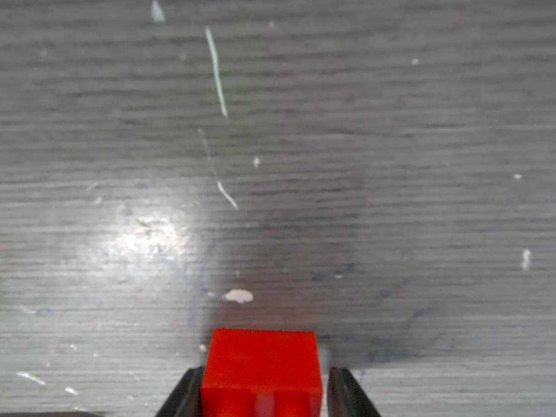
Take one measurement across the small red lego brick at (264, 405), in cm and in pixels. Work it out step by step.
Actual span ≈ 3.1 cm
Edge pixels: (202, 403), (320, 408)
Apparent span = sqrt((320 - 202)^2 + (408 - 403)^2) = 118 px
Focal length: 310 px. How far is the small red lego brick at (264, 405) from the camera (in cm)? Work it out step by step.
Depth = focal length * actual span / apparent span = 310 * 3.1 / 118 = 8.1 cm
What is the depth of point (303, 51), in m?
0.063
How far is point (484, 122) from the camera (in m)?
0.067
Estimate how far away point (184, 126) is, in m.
0.070
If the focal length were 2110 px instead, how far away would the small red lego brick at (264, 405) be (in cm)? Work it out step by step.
Depth = focal length * actual span / apparent span = 2110 * 3.1 / 118 = 55.4 cm
